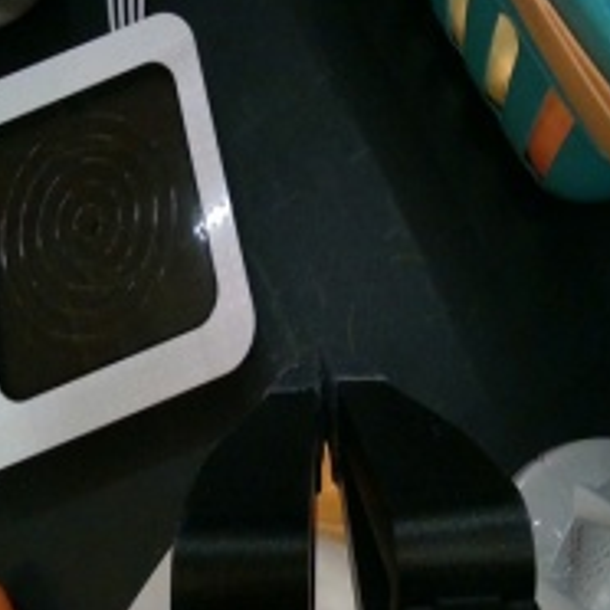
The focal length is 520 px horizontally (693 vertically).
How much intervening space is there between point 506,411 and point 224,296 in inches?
5.56

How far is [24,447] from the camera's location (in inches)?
9.16

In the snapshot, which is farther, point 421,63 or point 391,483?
point 421,63

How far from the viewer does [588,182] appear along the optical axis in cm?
22.5

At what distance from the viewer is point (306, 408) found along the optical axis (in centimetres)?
10.5

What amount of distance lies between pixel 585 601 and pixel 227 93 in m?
0.26

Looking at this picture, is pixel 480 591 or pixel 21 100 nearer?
pixel 480 591

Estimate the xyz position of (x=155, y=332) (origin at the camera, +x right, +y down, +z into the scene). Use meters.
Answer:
(-0.070, 0.010, 0.242)

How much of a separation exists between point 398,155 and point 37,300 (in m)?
0.19

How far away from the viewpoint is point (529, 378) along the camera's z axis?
0.25 meters

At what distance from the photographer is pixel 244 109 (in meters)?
0.28

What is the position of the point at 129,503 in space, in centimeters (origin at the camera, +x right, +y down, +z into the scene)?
(-8.5, 7.2, 24.7)

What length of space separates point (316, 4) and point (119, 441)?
210 millimetres

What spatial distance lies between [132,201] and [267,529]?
20.9cm

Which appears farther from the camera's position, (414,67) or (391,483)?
(414,67)

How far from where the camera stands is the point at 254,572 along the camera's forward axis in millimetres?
70

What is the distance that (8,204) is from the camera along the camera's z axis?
256mm

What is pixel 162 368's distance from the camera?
0.24m

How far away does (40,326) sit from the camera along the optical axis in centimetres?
24.4

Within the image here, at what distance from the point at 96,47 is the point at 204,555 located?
0.844ft

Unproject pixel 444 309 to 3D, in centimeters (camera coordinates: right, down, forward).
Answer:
(7.0, 0.2, 26.0)
